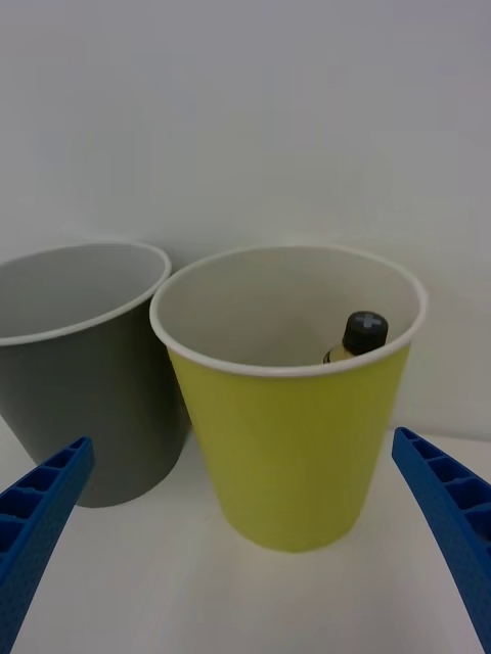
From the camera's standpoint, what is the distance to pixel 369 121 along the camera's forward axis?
331 mm

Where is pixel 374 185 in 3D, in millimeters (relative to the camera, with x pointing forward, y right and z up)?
(352, 118, 127)

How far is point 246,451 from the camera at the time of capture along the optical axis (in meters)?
0.289

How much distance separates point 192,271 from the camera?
0.368 metres

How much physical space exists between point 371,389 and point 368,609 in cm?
20.2

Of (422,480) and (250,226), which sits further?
(250,226)

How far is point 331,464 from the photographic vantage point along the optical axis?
29.2cm

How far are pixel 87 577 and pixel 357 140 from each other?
0.454 metres

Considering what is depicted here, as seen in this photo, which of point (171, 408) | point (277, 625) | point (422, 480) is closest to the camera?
point (422, 480)

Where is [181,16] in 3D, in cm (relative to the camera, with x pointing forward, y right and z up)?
(33.0, -5.0, 26.1)

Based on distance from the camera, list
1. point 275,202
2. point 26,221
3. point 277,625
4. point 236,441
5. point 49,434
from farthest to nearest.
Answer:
1. point 26,221
2. point 275,202
3. point 49,434
4. point 277,625
5. point 236,441

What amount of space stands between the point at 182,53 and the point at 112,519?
1.461 feet

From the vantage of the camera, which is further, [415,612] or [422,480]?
[415,612]

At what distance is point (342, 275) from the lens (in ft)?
1.253

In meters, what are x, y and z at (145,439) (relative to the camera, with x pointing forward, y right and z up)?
(0.394, -0.094, -0.108)

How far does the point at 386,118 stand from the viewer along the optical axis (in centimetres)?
32.7

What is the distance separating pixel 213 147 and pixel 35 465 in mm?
416

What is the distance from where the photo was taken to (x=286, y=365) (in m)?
0.453

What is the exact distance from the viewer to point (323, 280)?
394mm

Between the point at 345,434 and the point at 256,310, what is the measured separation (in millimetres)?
178

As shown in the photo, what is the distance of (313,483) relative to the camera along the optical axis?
0.305 meters

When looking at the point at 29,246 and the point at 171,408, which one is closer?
the point at 171,408

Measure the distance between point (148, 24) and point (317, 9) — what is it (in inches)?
5.59
